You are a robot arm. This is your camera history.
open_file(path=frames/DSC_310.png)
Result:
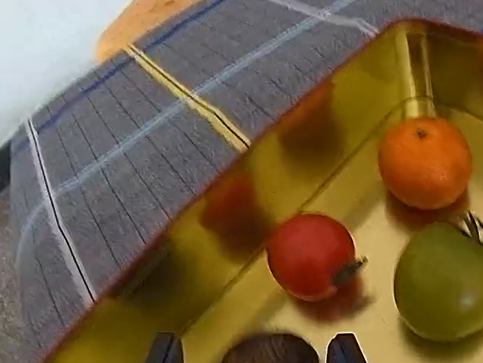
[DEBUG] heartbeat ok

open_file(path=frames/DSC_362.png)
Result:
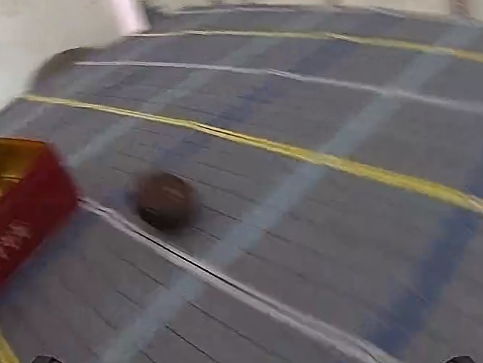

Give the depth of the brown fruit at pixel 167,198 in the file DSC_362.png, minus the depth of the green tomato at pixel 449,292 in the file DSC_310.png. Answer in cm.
13.5cm.
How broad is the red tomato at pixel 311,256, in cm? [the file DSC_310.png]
3.1cm.
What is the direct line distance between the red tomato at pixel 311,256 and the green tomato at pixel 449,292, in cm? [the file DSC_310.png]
4.8cm.
